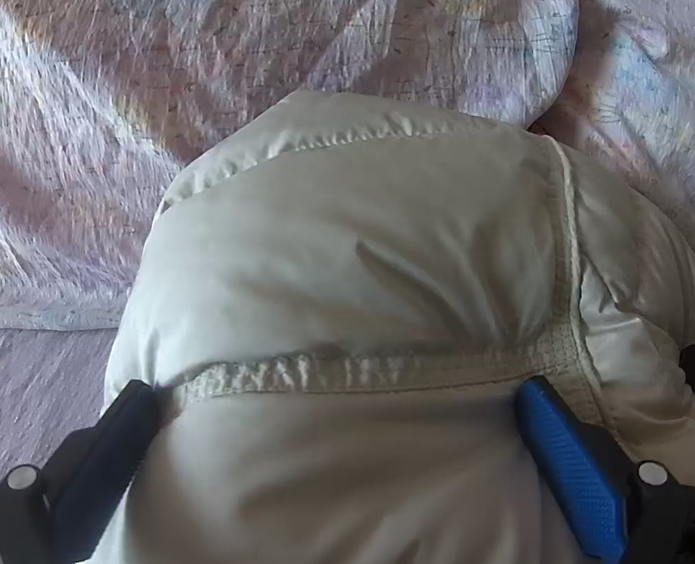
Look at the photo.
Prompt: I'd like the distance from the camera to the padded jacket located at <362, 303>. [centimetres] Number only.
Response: 10.3

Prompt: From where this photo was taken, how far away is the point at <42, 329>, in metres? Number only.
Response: 0.211

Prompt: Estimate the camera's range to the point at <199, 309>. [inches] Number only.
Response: 4.1

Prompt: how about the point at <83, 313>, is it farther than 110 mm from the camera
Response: Yes.

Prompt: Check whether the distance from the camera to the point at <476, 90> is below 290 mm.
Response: Yes.

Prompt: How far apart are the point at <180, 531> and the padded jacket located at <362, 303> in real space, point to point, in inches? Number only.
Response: 2.8

